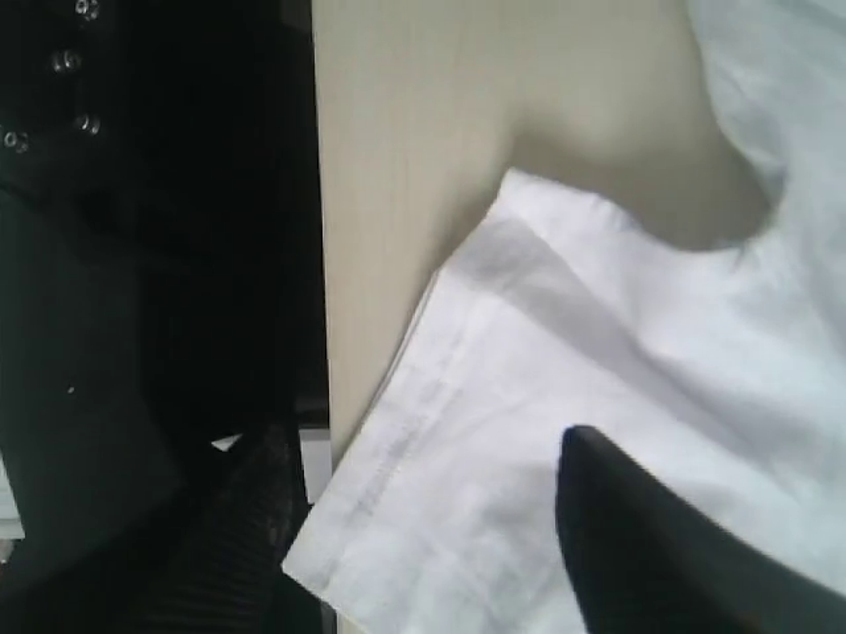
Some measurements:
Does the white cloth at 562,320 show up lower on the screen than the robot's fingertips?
No.
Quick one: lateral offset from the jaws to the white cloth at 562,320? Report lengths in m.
Right: 0.045 metres.
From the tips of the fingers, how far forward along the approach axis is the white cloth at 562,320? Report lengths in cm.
~9.1 centimetres.
